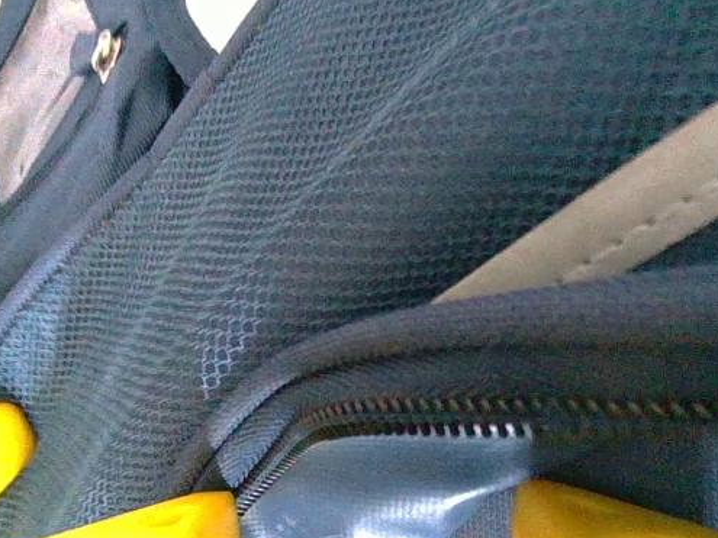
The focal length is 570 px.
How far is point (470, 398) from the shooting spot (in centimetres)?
7.2

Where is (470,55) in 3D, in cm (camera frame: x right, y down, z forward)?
(1.5, -2.9, 7.9)

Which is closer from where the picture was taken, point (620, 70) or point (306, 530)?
point (620, 70)

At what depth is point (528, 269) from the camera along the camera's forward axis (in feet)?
0.249

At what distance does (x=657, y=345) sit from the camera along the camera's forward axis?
0.060 metres

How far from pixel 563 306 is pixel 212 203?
6.7 centimetres

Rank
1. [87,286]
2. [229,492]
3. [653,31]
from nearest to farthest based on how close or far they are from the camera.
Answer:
1. [653,31]
2. [229,492]
3. [87,286]

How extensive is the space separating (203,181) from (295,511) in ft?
0.204

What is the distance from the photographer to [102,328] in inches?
4.85

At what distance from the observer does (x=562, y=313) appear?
65 mm

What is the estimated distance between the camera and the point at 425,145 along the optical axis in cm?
8.1

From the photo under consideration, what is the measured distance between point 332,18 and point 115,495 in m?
0.098

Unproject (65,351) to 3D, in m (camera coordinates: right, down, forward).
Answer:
(-0.068, 0.019, 0.131)

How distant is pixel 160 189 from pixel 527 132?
2.99 inches

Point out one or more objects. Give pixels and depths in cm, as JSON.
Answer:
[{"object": "backpack", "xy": [482, 137], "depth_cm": 7.7}, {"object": "open zip", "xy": [482, 415], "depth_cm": 7.1}]

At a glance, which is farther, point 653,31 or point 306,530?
point 306,530

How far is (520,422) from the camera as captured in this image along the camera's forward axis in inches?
2.70

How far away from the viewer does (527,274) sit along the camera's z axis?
7.6 cm
